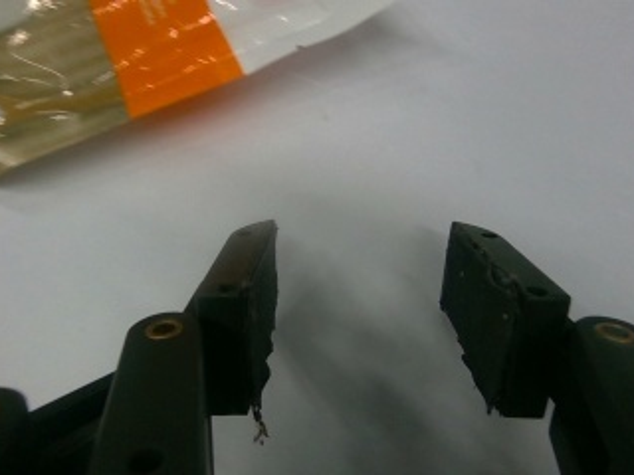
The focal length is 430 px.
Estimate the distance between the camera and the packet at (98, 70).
13.7 cm

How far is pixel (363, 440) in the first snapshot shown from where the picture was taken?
10.3 cm

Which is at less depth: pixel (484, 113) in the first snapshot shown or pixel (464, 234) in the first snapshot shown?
Pixel (464, 234) in the first snapshot shown

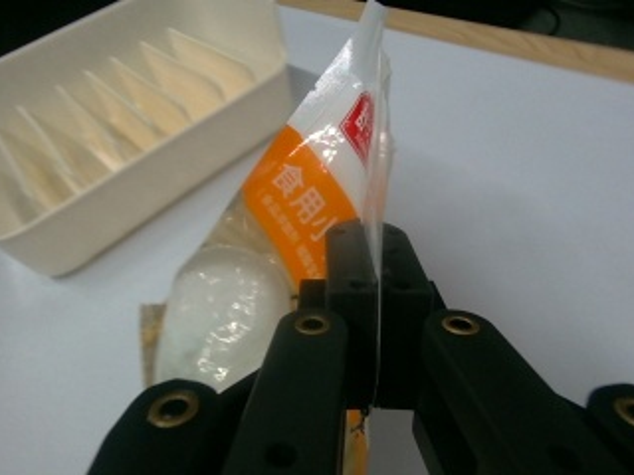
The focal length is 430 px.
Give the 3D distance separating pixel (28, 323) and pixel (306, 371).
26.1 cm

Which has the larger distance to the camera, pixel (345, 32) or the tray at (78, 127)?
Pixel (345, 32)

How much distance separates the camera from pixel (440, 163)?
27.7 cm

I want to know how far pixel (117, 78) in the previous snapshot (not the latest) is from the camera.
13.6 cm

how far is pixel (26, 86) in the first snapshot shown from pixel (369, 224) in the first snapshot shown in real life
11.5 cm

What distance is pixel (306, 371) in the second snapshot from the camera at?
6.1 cm

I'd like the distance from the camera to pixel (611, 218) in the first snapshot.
12.7 cm

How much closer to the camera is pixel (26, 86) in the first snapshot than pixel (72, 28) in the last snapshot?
18.9 cm

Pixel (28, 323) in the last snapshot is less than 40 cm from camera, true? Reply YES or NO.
YES

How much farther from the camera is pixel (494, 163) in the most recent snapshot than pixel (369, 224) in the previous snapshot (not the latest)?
14.0 cm

